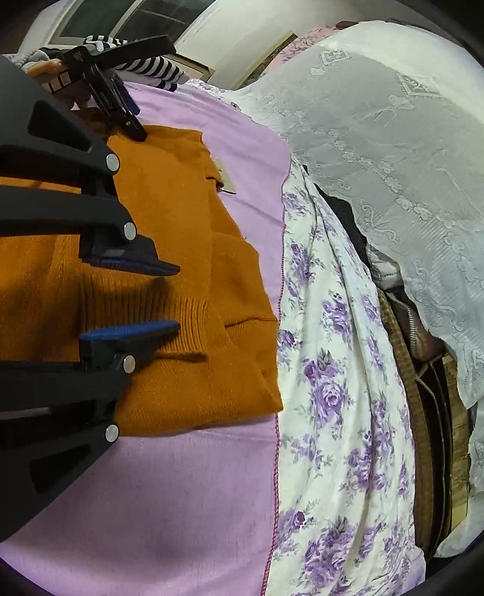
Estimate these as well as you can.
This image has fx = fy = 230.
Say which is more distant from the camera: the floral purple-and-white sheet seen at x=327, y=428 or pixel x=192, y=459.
the floral purple-and-white sheet seen at x=327, y=428
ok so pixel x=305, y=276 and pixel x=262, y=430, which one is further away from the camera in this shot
pixel x=305, y=276
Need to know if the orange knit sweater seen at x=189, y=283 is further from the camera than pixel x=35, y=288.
yes
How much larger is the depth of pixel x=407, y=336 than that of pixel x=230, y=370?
0.240m
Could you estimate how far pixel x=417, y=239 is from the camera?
0.354m
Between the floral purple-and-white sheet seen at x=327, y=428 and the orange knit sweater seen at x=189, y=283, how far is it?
0.152m
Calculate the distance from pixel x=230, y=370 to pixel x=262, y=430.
0.047m
